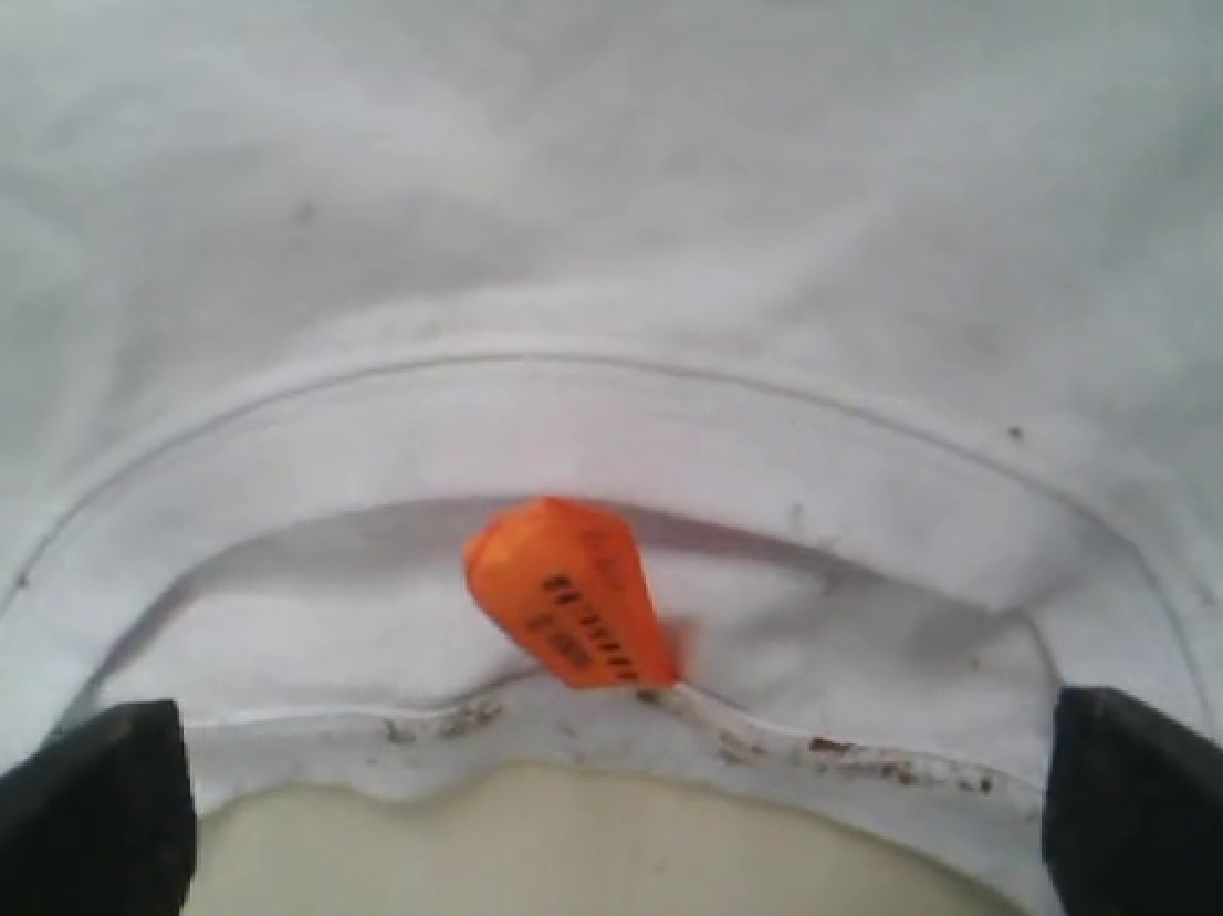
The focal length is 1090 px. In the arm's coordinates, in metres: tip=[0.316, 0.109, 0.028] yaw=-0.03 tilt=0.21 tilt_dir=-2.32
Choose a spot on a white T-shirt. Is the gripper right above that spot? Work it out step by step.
White T-shirt: at (611, 220)
Where the gripper would land: (650, 612)
Gap right in the picture ≈ -0.008 m
Gap up in the picture ≈ 0.047 m
Picture right, in the arm's axes = (cos(yaw), sin(yaw)) = (cos(-0.03), sin(-0.03)) = (1.000, -0.030)
Picture up, in the arm's axes = (-sin(yaw), cos(yaw)) = (0.030, 1.000)
Move = gap right * picture right + gap up * picture up = -0.008 * (1.000, -0.030) + 0.047 * (0.030, 1.000) = (-0.007, 0.047) m
Target = tip + move = (0.316, 0.109) + (-0.007, 0.047) = (0.309, 0.156) m
Length of the move = sqrt((-0.007)^2 + 0.047^2) = 0.048 m
Lined up (within 0.02 m)? 0.048 >= 0.02, so no
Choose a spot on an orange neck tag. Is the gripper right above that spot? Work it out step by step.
Orange neck tag: at (569, 594)
Where the gripper would land: (650, 612)
Gap right in the picture ≈ -0.008 m
Gap up in the picture ≈ 0.011 m
Picture right, in the arm's axes = (cos(yaw), sin(yaw)) = (cos(-0.03), sin(-0.03)) = (1.000, -0.030)
Picture up, in the arm's axes = (-sin(yaw), cos(yaw)) = (0.030, 1.000)
Move = gap right * picture right + gap up * picture up = -0.008 * (1.000, -0.030) + 0.011 * (0.030, 1.000) = (-0.008, 0.011) m
Target = tip + move = (0.316, 0.109) + (-0.008, 0.011) = (0.308, 0.120) m
Length of the move = sqrt((-0.008)^2 + 0.011^2) = 0.014 m
Lined up (within 0.02 m)? 0.014 < 0.02, so yes
